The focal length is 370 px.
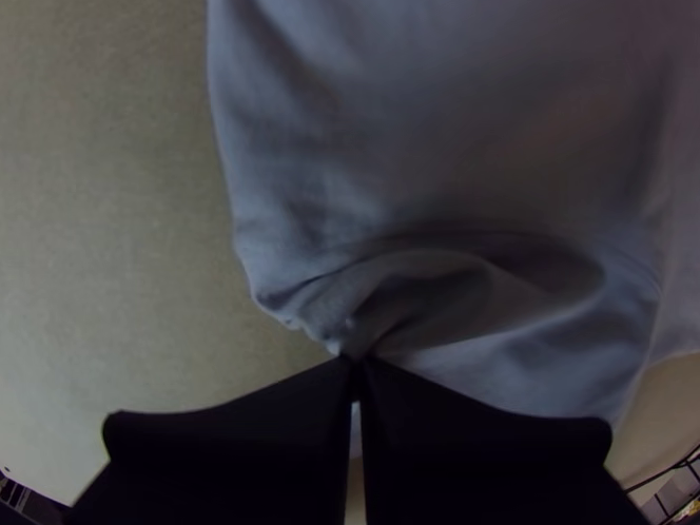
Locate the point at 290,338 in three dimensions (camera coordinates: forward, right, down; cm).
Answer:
(13.3, -2.2, 2.9)

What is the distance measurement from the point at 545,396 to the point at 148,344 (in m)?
0.181

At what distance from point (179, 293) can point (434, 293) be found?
3.56 inches

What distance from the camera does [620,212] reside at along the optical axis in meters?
0.120

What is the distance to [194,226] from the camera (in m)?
0.113

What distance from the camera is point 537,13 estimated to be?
90 mm

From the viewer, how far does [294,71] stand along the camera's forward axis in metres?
0.095

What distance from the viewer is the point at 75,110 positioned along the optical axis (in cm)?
9.1

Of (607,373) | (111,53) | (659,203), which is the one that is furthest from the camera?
(607,373)

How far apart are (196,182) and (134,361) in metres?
0.084

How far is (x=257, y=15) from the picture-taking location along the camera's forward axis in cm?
8.6

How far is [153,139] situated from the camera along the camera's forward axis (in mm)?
99

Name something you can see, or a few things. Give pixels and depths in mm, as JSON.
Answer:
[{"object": "rumpled shirt", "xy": [506, 316], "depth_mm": 127}]

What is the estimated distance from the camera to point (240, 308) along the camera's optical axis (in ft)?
0.414

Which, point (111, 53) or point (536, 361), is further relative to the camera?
point (536, 361)

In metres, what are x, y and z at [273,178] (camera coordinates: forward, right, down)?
(0.106, -0.023, -0.025)

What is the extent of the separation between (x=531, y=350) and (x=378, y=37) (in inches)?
5.28
